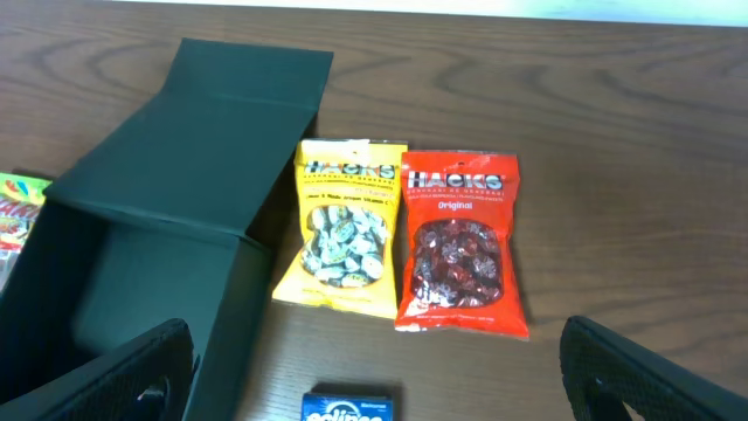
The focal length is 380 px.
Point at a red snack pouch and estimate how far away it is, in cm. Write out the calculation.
Location: (461, 185)
Opposite edges: (461, 328), (468, 152)
Size in the image = sqrt((468 - 461)^2 + (328 - 152)^2) = 176 px
Actual size: about 16.2 cm
Depth = focal length * actual size / size in the image = 380 * 16.2 / 176 = 35.0 cm
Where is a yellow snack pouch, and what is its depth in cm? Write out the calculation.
Location: (339, 276)
Opposite edges: (333, 308), (351, 140)
Size in the image = sqrt((351 - 333)^2 + (308 - 140)^2) = 169 px
Actual size: about 16.5 cm
Depth = focal length * actual size / size in the image = 380 * 16.5 / 169 = 37.1 cm
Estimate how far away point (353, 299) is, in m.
0.338
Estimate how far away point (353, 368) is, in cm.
34.1
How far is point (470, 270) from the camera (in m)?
0.329
